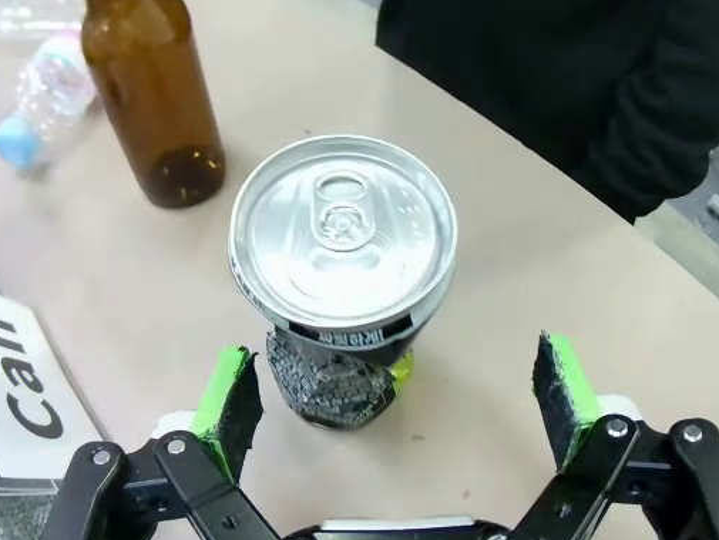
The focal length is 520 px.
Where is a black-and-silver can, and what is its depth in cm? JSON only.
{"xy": [343, 231], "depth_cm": 12.5}
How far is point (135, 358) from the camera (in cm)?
22.7
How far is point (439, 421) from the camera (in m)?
0.219
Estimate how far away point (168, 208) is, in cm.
28.0
